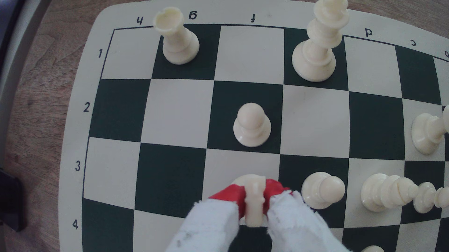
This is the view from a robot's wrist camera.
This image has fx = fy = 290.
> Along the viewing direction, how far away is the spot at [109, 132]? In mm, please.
154 millimeters
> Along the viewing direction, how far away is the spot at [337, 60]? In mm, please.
152 millimeters
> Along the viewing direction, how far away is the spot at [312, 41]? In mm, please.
120 millimeters
